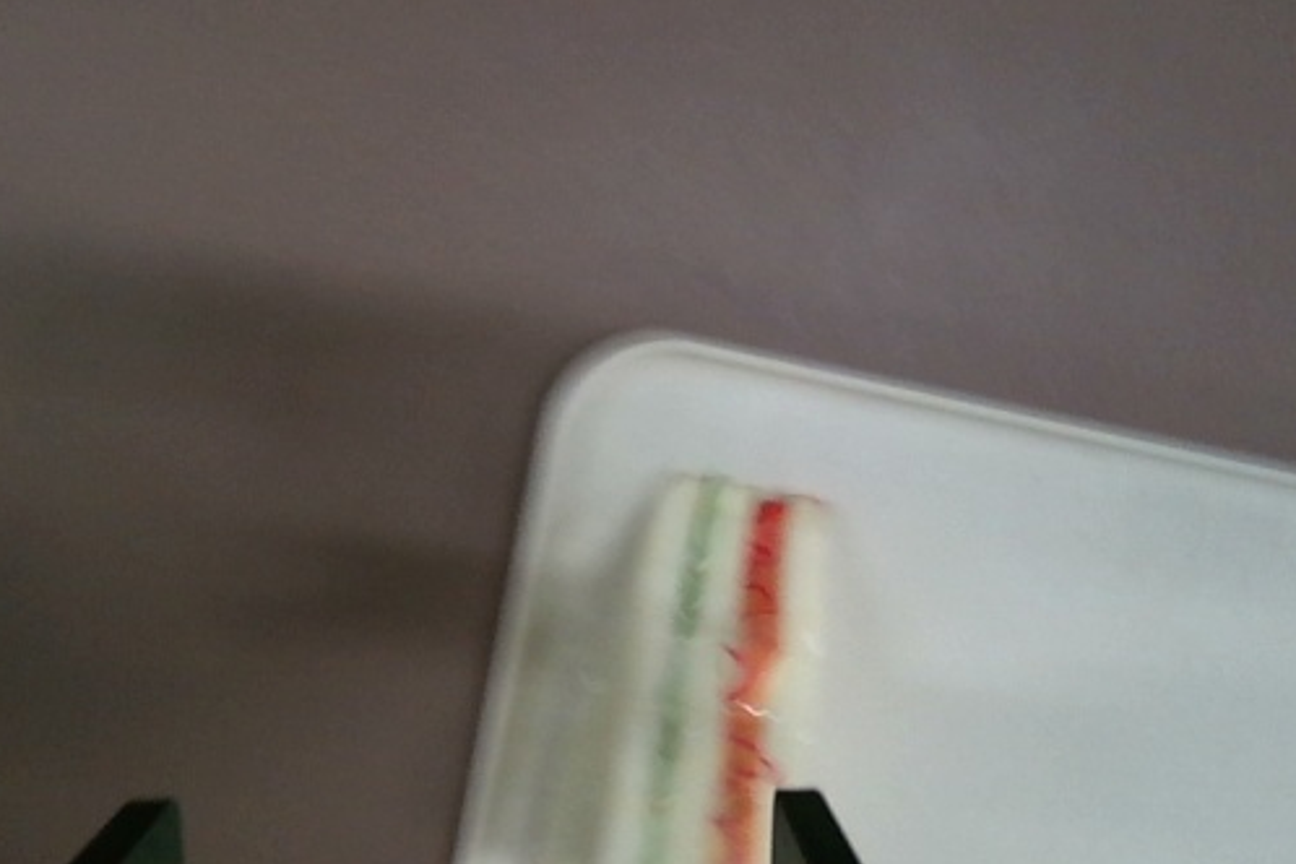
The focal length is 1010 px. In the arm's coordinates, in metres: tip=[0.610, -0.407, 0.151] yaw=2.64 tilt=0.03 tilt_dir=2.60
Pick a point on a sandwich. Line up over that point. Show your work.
Sandwich: at (706, 740)
Going straight down, the gripper lands at: (562, 556)
Error right in the image ≈ 0.039 m
Error up in the image ≈ -0.041 m
Image right, in the arm's axes = (cos(yaw), sin(yaw)) = (cos(2.64), sin(2.64)) = (-0.877, 0.481)
Image up, in the arm's axes = (-sin(yaw), cos(yaw)) = (-0.481, -0.877)
Move = error right × image right + error up × image up = 0.039 × (-0.877, 0.481) + (-0.041) × (-0.481, -0.877) = (-0.014, 0.055) m
New position = tip + move = (0.610, -0.407) + (-0.014, 0.055) = (0.596, -0.352) m
Distance to move = √((-0.014)² + 0.055²) = 0.057 m
Lined up before the move (within 0.02 m)? 0.057 ≥ 0.02, so no
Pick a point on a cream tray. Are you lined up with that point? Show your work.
Cream tray: at (1081, 688)
Going straight down, the gripper lands at: (562, 556)
Error right in the image ≈ 0.166 m
Error up in the image ≈ -0.049 m
Image right, in the arm's axes = (cos(yaw), sin(yaw)) = (cos(2.64), sin(2.64)) = (-0.877, 0.481)
Image up, in the arm's axes = (-sin(yaw), cos(yaw)) = (-0.481, -0.877)
Move = error right × image right + error up × image up = 0.166 × (-0.877, 0.481) + (-0.049) × (-0.481, -0.877) = (-0.122, 0.123) m
New position = tip + move = (0.610, -0.407) + (-0.122, 0.123) = (0.488, -0.284) m
Distance to move = √((-0.122)² + 0.123²) = 0.173 m
Lined up (within 0.02 m)? 0.173 ≥ 0.02, so no
